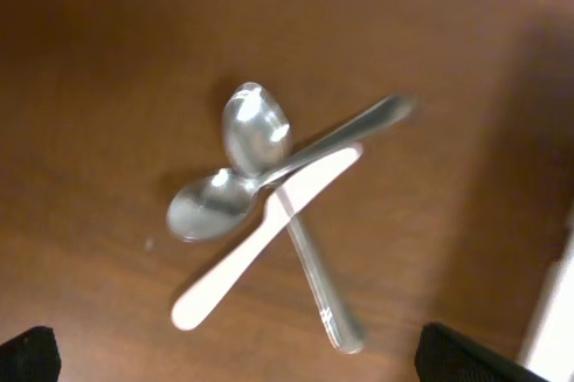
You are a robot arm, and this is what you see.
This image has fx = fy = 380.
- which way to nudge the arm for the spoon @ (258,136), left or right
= right
